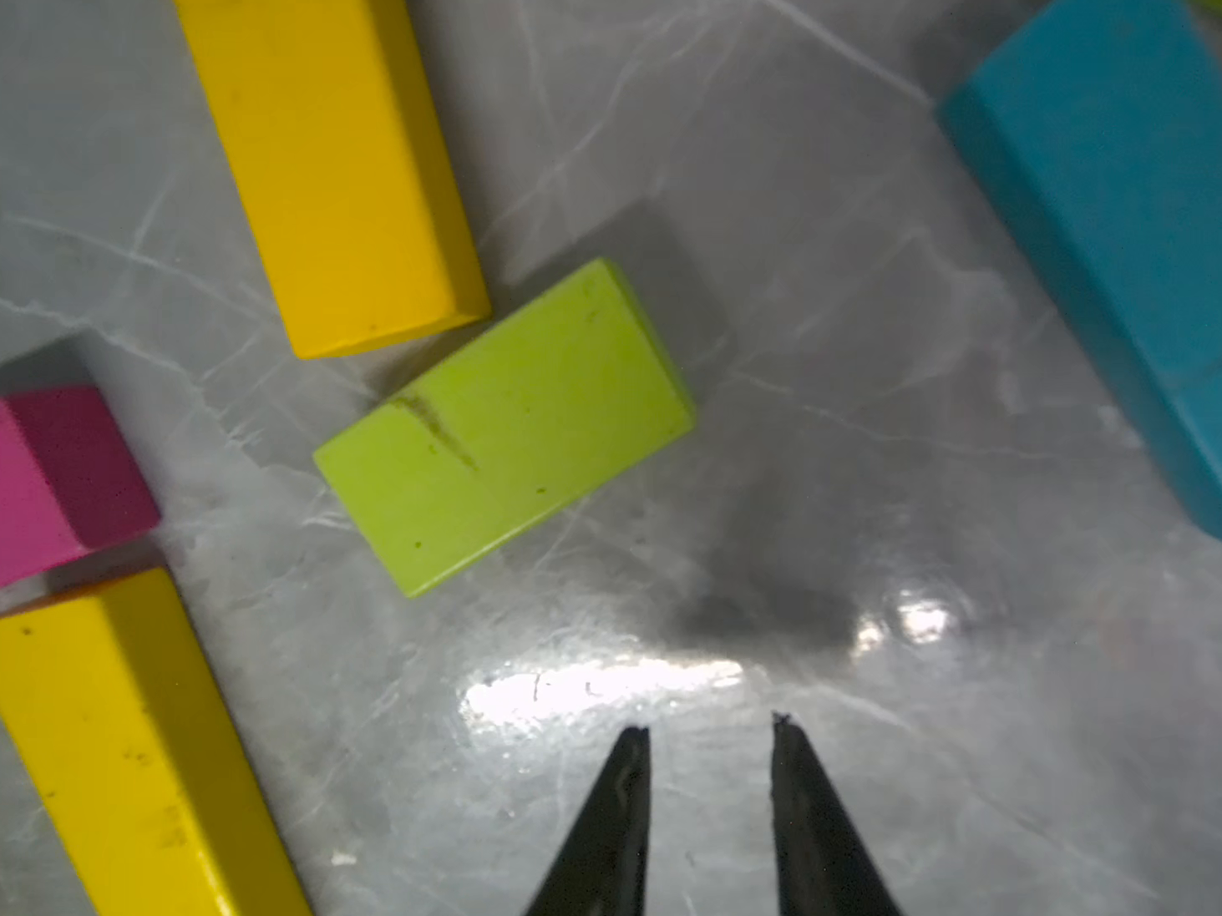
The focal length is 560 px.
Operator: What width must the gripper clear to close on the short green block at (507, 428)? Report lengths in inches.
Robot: 1.2 inches.
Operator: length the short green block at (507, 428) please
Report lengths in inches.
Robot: 2.4 inches.
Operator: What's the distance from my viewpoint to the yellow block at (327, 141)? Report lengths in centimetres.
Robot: 8.7 centimetres.
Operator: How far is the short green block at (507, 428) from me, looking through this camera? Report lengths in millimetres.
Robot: 94 millimetres.
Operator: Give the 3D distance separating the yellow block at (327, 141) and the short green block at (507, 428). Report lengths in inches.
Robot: 1.9 inches.
